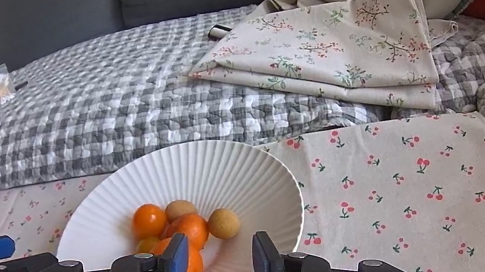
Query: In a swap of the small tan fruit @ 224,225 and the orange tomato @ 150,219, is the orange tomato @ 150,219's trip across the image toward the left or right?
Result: Right.
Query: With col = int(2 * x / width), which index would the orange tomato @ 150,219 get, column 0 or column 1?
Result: Column 0.
